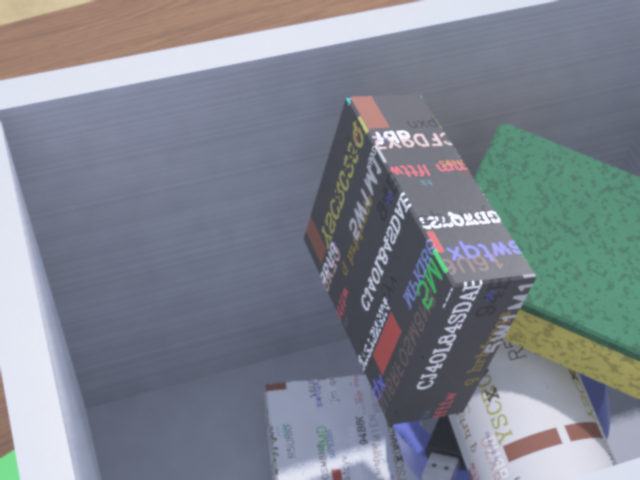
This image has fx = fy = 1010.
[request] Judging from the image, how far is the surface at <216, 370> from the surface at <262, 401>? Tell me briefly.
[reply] Just about 1.1 inches.
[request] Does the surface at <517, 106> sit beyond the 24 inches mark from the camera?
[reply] no
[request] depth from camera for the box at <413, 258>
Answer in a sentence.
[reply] The box at <413, 258> sits about 12.3 inches away.
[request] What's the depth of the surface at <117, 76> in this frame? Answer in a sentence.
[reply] It's roughly 13.6 inches from the lens.
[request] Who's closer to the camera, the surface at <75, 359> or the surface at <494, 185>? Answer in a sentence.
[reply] That would be the surface at <494, 185>.
